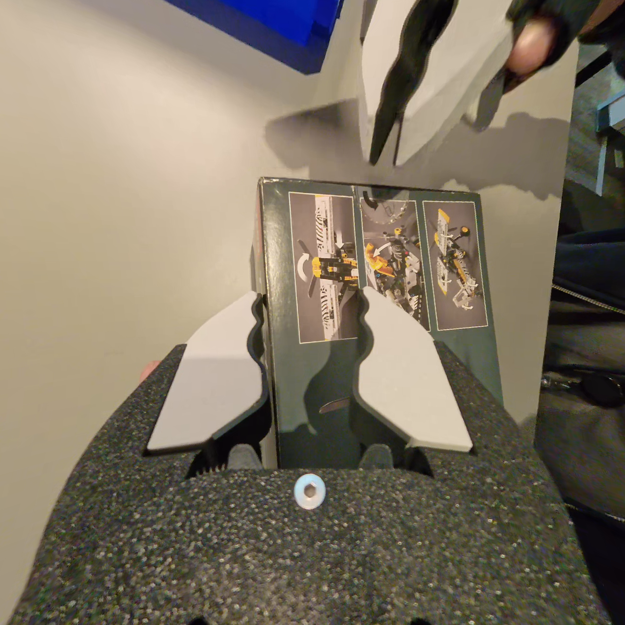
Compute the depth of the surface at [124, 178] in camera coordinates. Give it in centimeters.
Around 19.9 centimeters.
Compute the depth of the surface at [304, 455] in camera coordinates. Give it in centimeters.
Around 12.8 centimeters.
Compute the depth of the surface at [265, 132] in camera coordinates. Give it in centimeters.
Around 23.2 centimeters.
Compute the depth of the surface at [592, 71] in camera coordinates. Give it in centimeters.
Around 53.1 centimeters.
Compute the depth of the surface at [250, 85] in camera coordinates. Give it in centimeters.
Around 23.1 centimeters.
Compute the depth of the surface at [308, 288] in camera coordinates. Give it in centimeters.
Around 13.7 centimeters.
